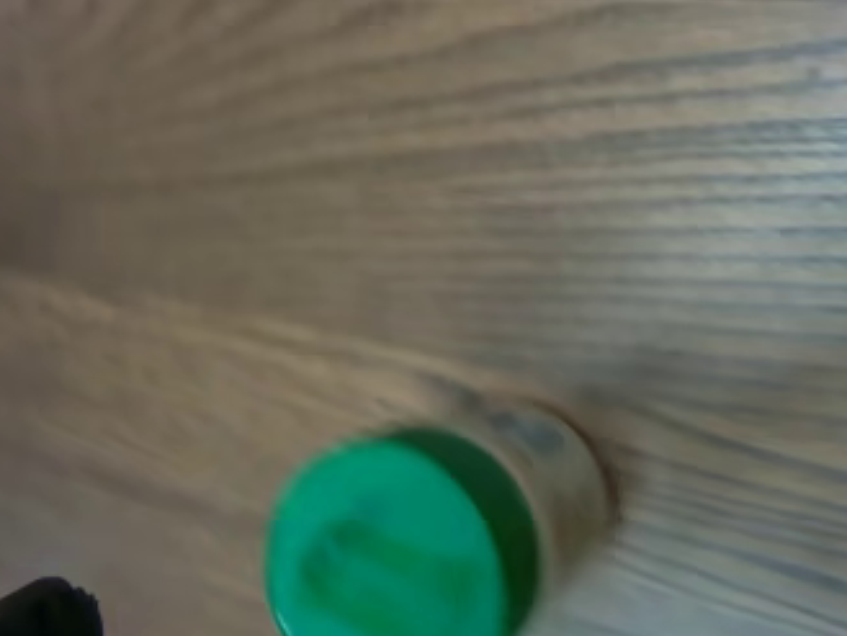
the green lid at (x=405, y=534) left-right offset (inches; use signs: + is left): 1.1
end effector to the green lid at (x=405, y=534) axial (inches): 3.2
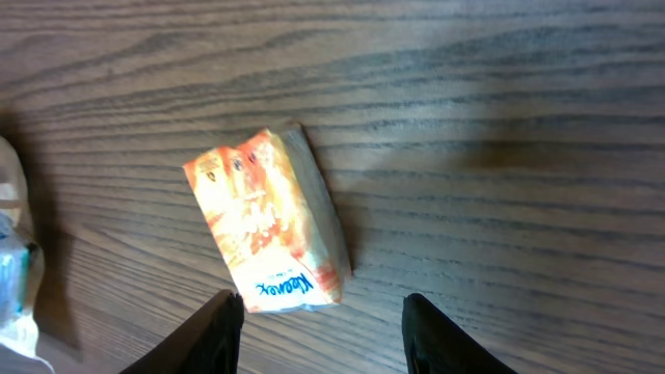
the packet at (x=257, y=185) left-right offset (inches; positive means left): 1.1
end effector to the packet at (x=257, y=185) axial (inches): 1.8
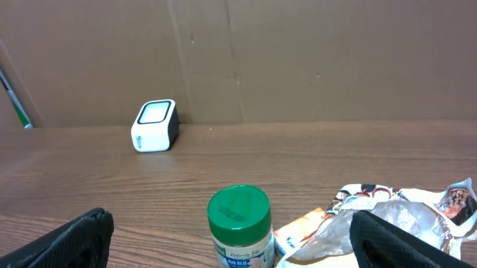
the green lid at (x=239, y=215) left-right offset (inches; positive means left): -0.1
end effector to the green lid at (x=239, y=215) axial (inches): 4.4
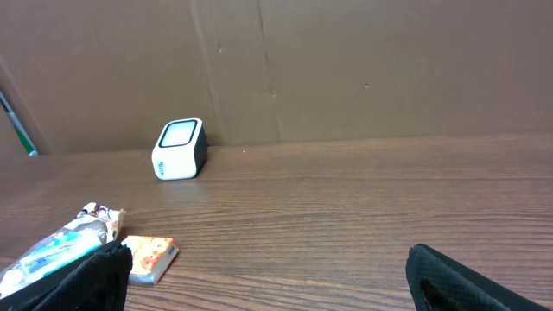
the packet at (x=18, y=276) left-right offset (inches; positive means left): 11.2
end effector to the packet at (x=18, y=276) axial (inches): 6.0
